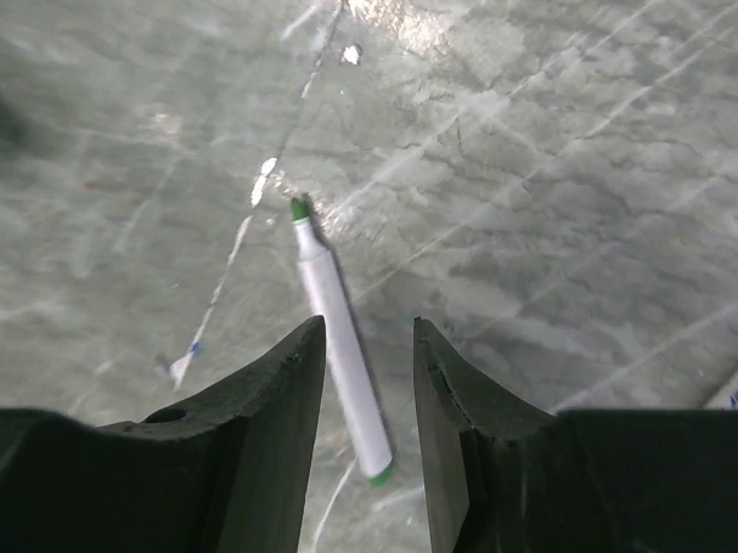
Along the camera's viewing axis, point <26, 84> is 173 millimetres out.
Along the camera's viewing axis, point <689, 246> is 146 millimetres out.
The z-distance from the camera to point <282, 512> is 96 millimetres.
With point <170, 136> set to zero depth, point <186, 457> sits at -118 millimetres.
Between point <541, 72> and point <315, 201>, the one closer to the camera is point <541, 72>.
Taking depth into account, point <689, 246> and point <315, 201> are 122 millimetres apart.
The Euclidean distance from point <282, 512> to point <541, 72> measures 136 millimetres.
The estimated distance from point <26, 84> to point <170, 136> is 57 millimetres.
